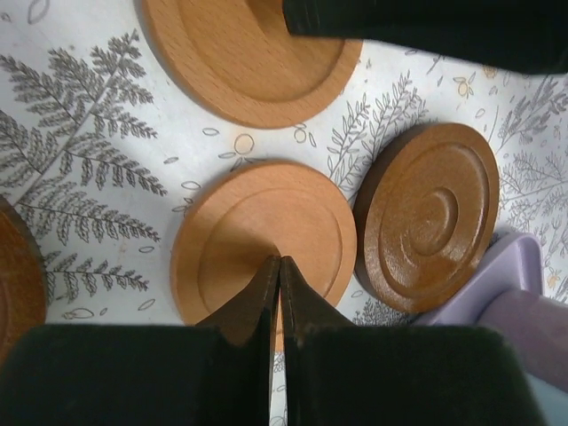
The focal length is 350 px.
Query: Measured only along the gripper's pointing direction, how far away from the fingertips is the dark ringed coaster at (430, 226)? Report lengths in cm. No need to be exact.
Result: 4 centimeters
Query: Which way to the dark ringed coaster at (430, 226) from the tool tip, left or right?
Result: right
